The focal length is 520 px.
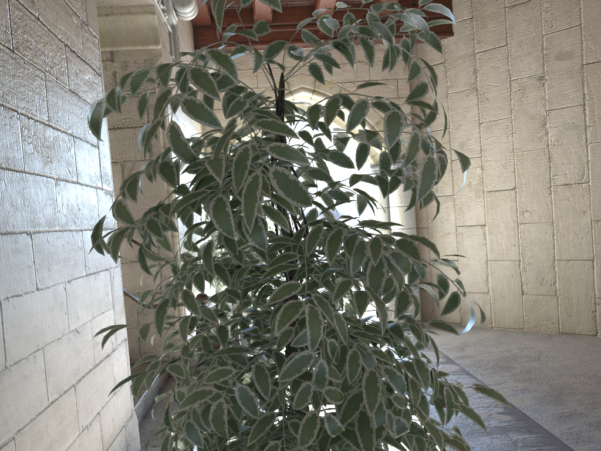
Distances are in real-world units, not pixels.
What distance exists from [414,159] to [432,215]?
4871 millimetres

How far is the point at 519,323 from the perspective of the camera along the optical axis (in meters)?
5.01

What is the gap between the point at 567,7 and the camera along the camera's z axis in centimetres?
451

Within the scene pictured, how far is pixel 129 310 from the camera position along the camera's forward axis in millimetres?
3214

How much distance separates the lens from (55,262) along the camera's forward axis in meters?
1.33

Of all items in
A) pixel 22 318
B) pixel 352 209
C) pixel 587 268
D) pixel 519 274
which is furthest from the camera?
pixel 352 209

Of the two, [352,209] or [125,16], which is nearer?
[125,16]

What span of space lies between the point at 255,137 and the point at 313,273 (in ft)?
1.13

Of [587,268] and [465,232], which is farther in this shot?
[465,232]

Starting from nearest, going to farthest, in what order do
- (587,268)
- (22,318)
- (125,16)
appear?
(22,318) → (125,16) → (587,268)

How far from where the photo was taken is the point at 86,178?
63.5 inches

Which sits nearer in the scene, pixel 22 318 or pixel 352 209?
pixel 22 318

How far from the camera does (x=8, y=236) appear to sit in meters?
1.09

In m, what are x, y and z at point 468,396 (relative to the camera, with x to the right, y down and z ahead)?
(1.09, 0.95, 3.36)

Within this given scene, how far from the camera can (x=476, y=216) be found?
17.0ft

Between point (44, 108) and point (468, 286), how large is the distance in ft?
15.4

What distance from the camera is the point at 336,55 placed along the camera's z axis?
207 inches

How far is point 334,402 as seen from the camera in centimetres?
77

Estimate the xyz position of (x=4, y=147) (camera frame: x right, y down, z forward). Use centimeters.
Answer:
(-63, -22, 111)

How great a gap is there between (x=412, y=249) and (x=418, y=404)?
38cm

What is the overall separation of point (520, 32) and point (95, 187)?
4466mm

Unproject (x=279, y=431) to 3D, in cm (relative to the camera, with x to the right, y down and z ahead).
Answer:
(-4, 32, 91)

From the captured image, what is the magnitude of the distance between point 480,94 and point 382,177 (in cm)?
460
